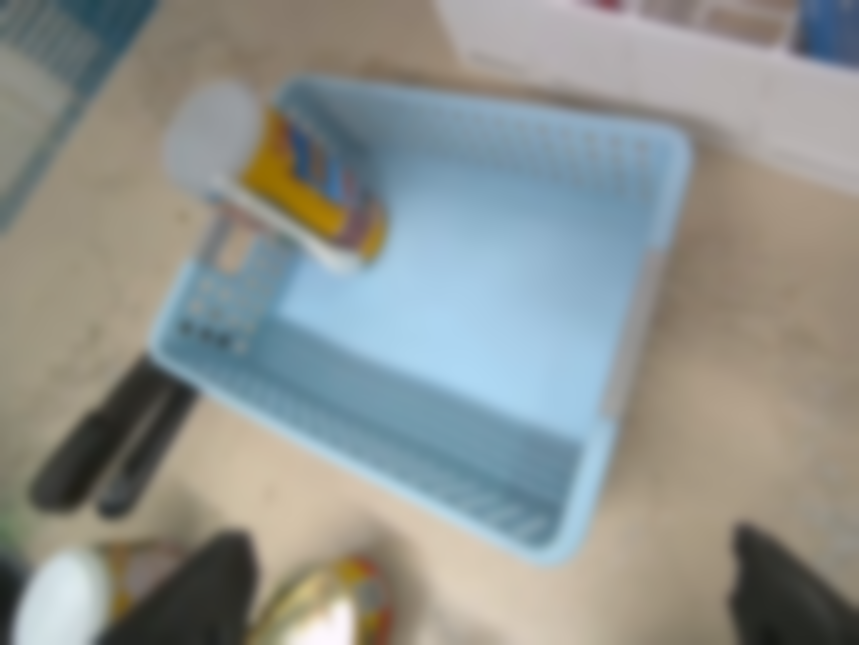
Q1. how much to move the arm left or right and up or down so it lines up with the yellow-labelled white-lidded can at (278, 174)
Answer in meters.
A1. left 0.128 m; up 0.004 m

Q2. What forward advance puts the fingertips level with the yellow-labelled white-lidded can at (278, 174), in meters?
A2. approx. 0.229 m

